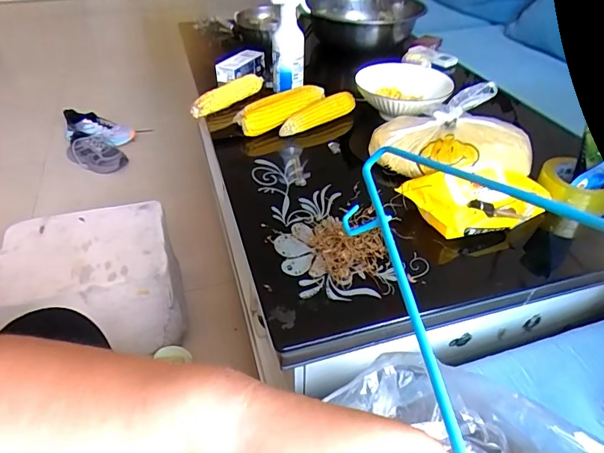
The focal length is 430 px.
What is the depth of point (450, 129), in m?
0.675
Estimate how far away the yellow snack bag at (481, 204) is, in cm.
62.8
